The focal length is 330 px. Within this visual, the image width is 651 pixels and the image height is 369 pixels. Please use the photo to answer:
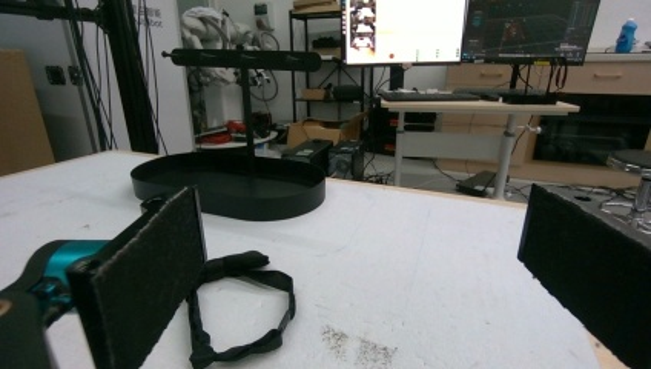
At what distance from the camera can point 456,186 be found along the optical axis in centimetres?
222.4

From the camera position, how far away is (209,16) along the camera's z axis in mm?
2760

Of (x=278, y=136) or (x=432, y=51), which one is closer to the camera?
(x=432, y=51)

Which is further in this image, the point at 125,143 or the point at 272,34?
the point at 272,34

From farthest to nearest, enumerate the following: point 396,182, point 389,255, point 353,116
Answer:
point 353,116
point 396,182
point 389,255

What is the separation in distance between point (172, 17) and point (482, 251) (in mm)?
2597

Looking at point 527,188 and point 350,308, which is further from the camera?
point 527,188

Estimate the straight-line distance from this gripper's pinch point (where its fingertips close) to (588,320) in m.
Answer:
0.07

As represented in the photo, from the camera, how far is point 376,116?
9.521 feet

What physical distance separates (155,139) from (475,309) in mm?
1560

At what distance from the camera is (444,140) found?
74.48 inches

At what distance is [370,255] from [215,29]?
2994 millimetres

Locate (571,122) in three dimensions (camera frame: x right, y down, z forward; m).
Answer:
(1.705, -0.427, 2.288)

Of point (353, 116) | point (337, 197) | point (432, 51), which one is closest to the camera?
point (337, 197)

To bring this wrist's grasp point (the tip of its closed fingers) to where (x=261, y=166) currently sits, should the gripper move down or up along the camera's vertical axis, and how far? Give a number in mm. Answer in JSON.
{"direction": "up", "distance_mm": 34}

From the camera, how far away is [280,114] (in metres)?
3.60

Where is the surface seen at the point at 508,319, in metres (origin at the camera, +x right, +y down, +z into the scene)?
(0.135, 0.099, 0.243)

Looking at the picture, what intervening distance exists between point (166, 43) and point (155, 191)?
7.416 ft

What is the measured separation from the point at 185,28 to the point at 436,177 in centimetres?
227.9

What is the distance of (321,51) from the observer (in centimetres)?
318.8

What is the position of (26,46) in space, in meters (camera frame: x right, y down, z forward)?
(-1.716, -0.788, 1.911)

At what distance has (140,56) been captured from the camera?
1365mm

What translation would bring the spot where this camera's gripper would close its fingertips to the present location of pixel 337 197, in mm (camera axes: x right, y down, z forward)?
(8, 12, 352)

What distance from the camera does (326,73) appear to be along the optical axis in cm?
342.2

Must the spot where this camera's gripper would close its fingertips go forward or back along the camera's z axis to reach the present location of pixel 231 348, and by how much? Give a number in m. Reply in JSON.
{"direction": "forward", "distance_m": 0.099}

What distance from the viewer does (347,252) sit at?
13.06 inches

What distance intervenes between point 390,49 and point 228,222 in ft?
5.13
